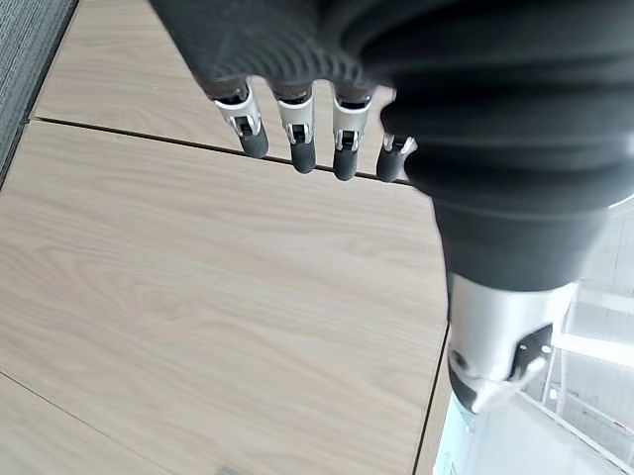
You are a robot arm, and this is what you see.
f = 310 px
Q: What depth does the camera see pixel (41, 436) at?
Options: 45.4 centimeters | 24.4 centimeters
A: 45.4 centimeters
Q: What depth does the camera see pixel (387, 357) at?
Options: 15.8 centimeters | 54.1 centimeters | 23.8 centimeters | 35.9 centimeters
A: 35.9 centimeters
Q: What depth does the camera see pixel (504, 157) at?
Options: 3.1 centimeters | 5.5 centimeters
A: 5.5 centimeters
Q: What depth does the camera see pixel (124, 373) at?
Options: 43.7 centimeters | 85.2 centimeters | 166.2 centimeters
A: 43.7 centimeters
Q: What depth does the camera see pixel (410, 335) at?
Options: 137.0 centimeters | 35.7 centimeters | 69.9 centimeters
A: 35.7 centimeters
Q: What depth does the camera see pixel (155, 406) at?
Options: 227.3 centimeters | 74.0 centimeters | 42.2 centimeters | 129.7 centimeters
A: 42.2 centimeters
